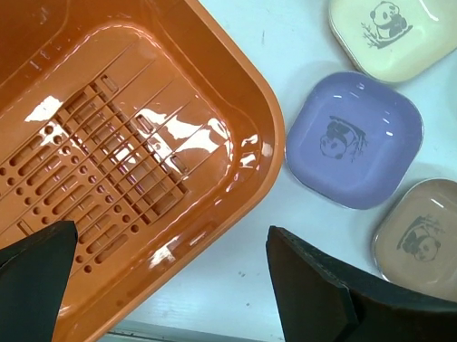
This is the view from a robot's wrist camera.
The width of the lilac plate near (355, 136) is 13.9 cm.
